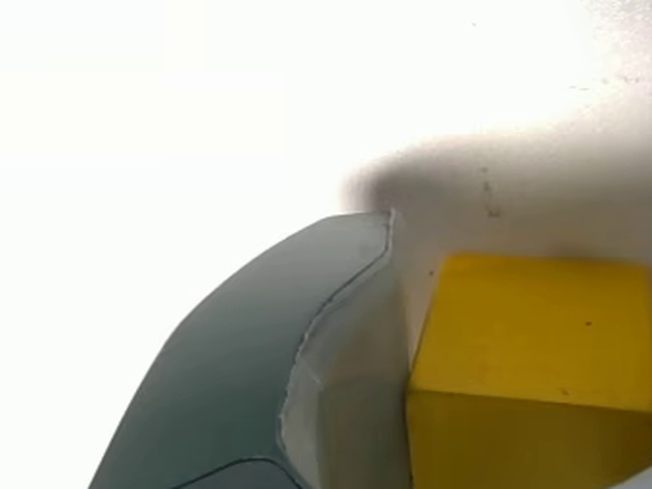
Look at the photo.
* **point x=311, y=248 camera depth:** 11 centimetres
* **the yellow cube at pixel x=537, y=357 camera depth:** 12 centimetres
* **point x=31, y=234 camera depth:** 18 centimetres
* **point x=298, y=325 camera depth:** 9 centimetres
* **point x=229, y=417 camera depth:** 8 centimetres
